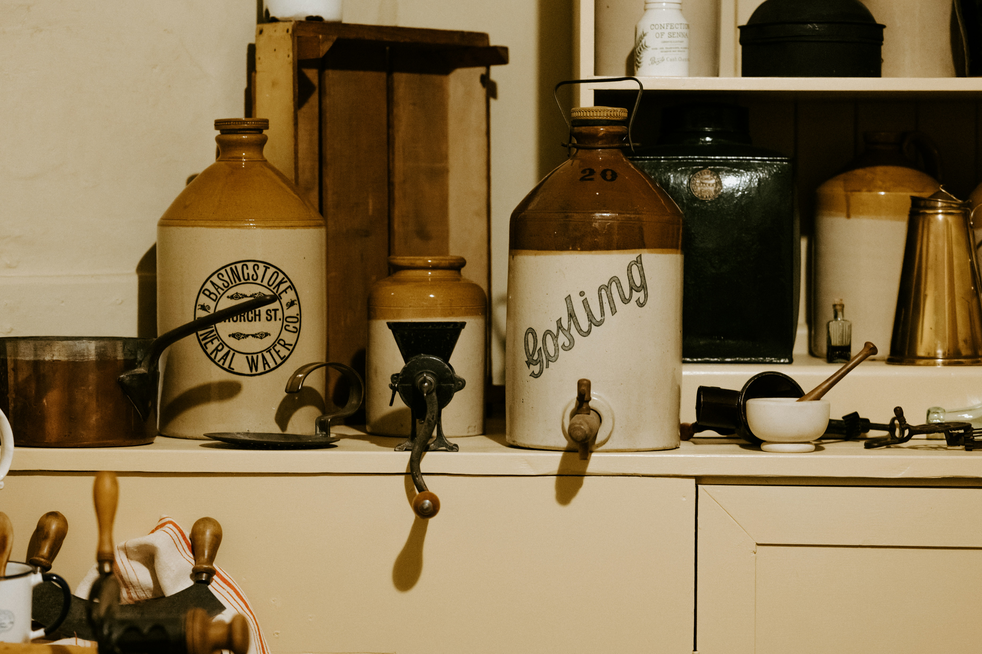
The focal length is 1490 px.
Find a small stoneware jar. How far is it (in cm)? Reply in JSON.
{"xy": [426, 305], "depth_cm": 167.3}
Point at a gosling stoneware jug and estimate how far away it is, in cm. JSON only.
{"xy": [593, 301], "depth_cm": 156.1}
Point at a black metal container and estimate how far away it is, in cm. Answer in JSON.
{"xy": [731, 234], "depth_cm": 179.0}
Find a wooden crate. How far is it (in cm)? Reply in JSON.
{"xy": [379, 150], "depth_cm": 190.8}
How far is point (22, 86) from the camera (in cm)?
179.1
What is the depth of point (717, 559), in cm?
156.8
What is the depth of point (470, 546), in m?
1.573
